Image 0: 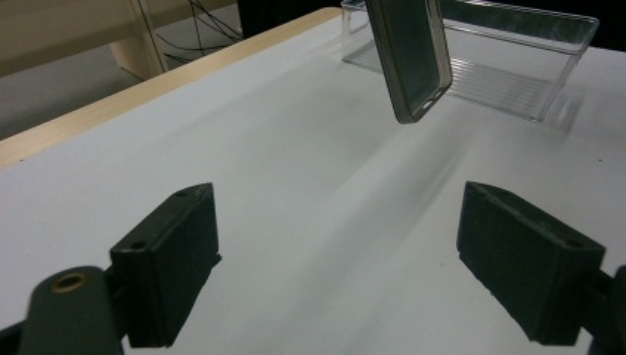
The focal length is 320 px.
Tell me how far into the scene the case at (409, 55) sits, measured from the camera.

8.0 inches.

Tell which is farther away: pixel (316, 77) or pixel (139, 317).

Pixel (316, 77).

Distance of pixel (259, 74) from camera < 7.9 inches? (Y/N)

N.

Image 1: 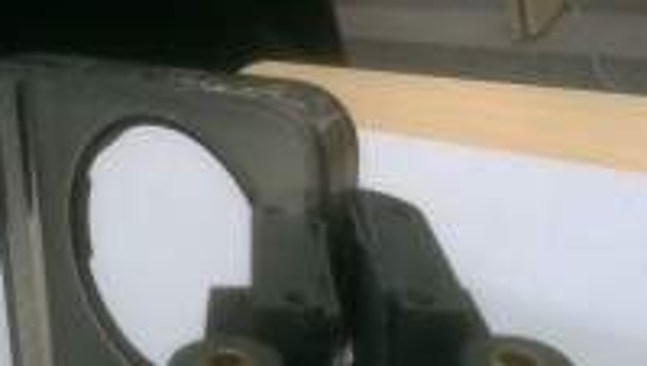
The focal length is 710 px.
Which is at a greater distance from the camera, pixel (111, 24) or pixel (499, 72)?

Pixel (499, 72).

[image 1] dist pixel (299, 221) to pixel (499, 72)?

68.5 inches.

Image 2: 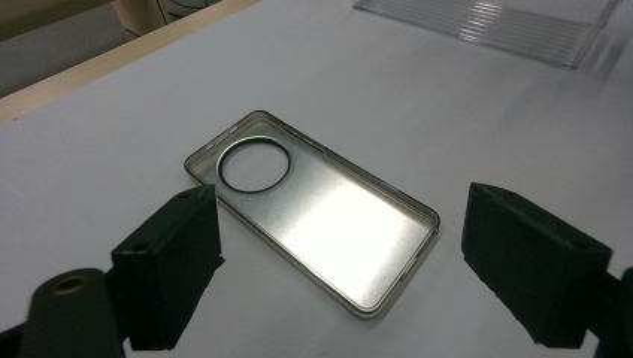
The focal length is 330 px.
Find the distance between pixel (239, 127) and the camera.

10.7 inches.

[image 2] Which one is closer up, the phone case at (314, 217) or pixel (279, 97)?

The phone case at (314, 217).

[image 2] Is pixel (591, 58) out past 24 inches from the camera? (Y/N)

N.

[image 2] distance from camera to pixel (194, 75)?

13.0 inches.

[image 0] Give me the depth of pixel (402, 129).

13.1 inches.

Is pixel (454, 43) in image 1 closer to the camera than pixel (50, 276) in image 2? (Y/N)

N.

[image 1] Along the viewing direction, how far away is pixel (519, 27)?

72.2 inches.

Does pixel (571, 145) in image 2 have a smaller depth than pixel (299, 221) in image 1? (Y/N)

N.

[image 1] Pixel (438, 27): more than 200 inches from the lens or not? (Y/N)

N.

